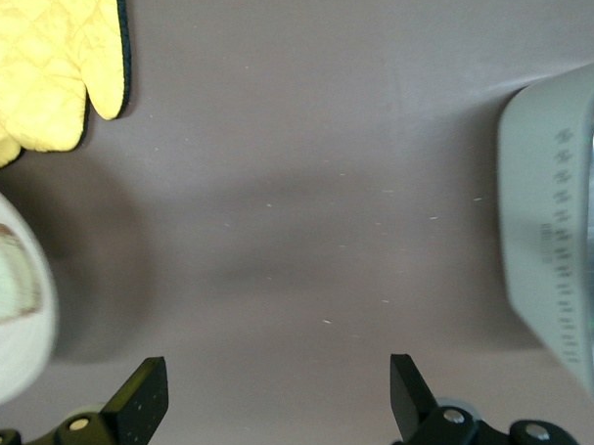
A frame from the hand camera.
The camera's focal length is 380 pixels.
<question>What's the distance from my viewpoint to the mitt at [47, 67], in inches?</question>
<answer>17.2</answer>
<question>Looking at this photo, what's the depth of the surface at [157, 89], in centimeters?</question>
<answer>42.7</answer>
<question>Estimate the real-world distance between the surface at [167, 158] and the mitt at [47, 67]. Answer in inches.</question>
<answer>6.7</answer>
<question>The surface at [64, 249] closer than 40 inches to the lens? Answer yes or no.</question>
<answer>Yes.</answer>
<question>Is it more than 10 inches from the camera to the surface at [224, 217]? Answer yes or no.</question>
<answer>Yes.</answer>
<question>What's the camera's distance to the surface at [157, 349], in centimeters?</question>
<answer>50.0</answer>
